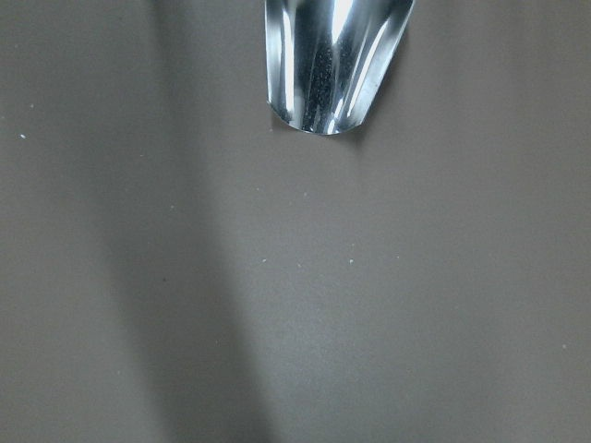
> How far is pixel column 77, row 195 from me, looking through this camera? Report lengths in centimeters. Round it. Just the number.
32
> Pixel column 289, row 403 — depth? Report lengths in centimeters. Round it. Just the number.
35
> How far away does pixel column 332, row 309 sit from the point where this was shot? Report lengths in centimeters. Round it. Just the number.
34
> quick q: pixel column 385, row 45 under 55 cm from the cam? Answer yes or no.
Yes.
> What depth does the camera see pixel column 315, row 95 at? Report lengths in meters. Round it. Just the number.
0.30
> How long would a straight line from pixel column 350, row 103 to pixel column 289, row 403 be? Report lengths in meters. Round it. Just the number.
0.24
